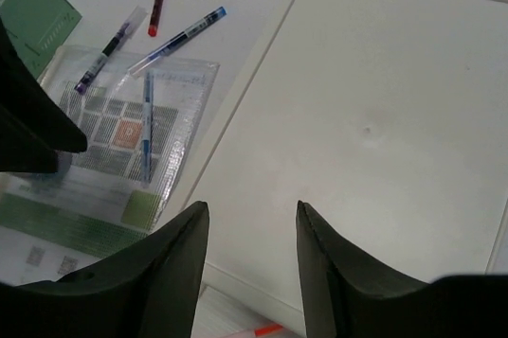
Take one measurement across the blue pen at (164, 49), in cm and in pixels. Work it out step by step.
True size ~ 14.3 cm
Edges: (130, 73), (225, 9)
Apparent size = sqrt((225 - 130)**2 + (73 - 9)**2) = 115 px
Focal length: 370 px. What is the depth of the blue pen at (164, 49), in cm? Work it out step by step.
Depth = focal length * true size / apparent size = 370 * 14.3 / 115 = 46.0 cm
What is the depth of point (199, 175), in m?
0.222
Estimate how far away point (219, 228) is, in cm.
20.8
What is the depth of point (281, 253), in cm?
19.6
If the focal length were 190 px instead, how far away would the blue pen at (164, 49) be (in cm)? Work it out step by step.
Depth = focal length * true size / apparent size = 190 * 14.3 / 115 = 23.6 cm
